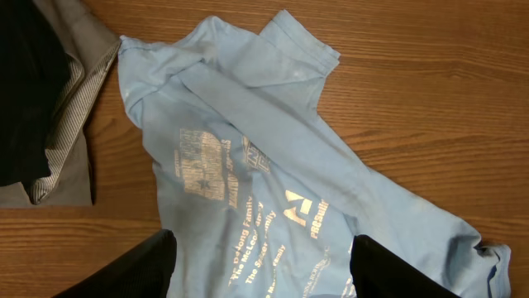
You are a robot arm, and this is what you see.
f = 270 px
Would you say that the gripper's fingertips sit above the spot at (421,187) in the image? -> No.
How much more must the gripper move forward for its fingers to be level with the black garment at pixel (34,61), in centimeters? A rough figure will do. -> 14 centimeters forward.
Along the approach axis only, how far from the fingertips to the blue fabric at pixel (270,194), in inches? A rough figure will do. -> I'd say 9 inches.
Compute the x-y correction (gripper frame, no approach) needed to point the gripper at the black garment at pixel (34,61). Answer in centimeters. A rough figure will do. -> The gripper should go 18 centimeters to the left and 4 centimeters up.
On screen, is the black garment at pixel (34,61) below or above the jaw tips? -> The black garment at pixel (34,61) appears above the jaw tips in the 2D image.
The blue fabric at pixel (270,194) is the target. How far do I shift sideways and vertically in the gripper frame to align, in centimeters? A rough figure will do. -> The alignment correction needed for the blue fabric at pixel (270,194) in the gripper's frame is 1 centimeter to the right and 13 centimeters down.
